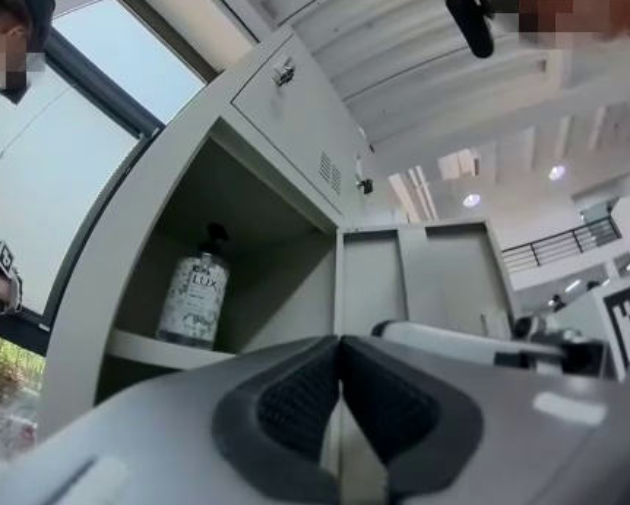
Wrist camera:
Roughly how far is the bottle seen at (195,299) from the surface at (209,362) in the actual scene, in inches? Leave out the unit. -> 3.7
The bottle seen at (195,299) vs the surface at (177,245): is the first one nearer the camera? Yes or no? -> yes
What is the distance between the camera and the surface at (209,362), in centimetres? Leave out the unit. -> 19.1
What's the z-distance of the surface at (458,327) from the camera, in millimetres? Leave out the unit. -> 257
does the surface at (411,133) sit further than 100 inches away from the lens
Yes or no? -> no
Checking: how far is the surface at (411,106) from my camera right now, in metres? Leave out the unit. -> 1.255
